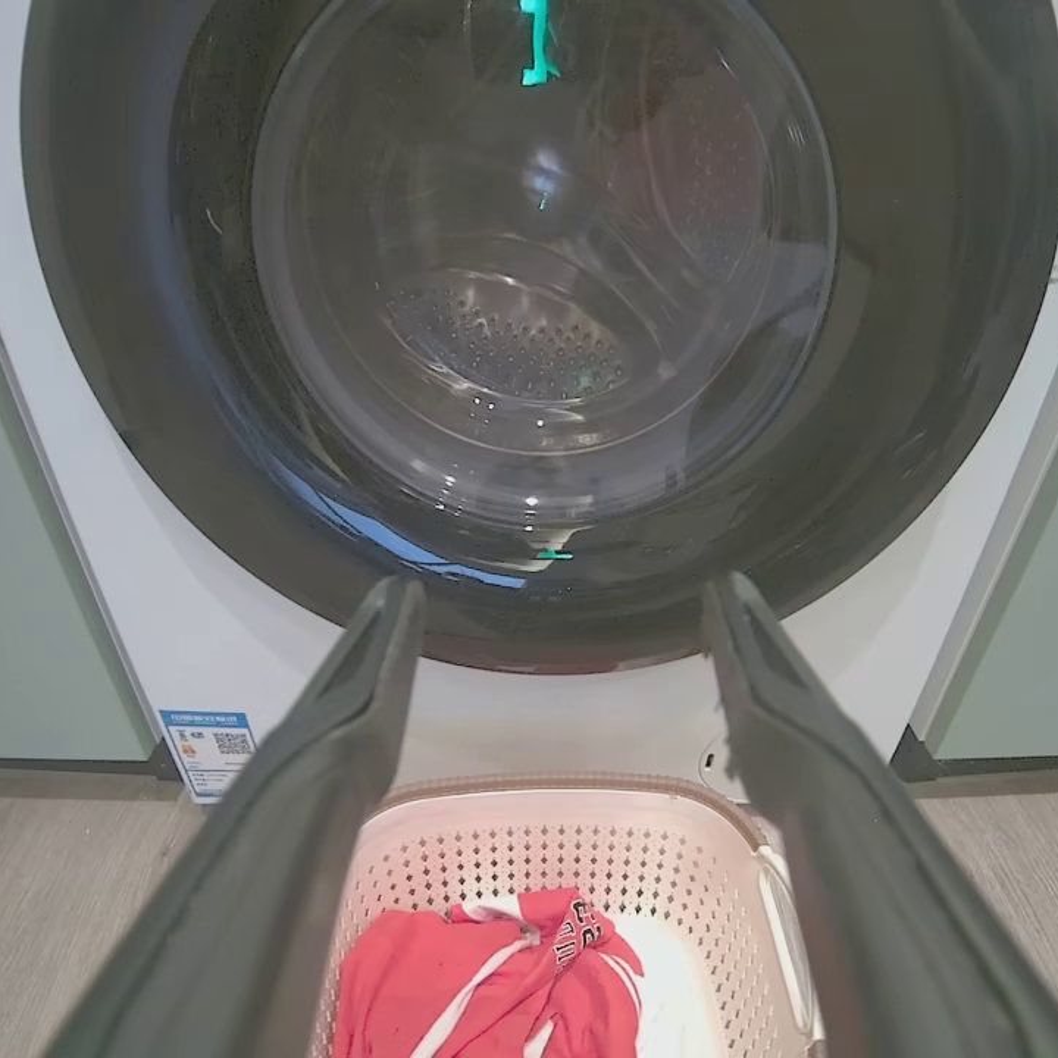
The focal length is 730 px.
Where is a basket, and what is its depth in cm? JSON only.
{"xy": [557, 844], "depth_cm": 54.3}
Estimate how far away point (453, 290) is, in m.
0.41
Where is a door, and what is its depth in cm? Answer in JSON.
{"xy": [116, 369], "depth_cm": 37.4}
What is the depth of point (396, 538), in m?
0.44
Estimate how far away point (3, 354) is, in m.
0.41
